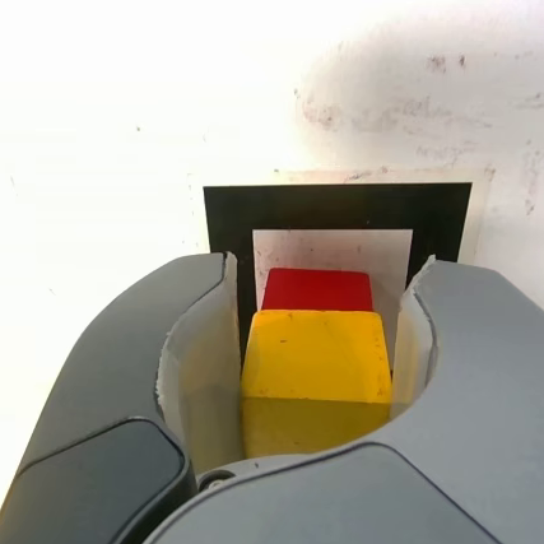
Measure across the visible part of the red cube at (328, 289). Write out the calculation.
Physical size ≈ 4.1 cm
Endpoints: (265, 289), (371, 290)
Apparent size = √((371 − 265)² + (290 − 289)²) = 106 px
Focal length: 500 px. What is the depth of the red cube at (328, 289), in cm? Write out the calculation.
Distance = focal length × physical size / apparent size = 500 × 4.1 / 106 = 19.3 cm
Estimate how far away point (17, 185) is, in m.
0.203
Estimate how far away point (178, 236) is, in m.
0.205
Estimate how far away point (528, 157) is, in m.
0.168
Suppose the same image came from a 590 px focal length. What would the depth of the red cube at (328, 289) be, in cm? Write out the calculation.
Distance = focal length × physical size / apparent size = 590 × 4.1 / 106 = 22.8 cm
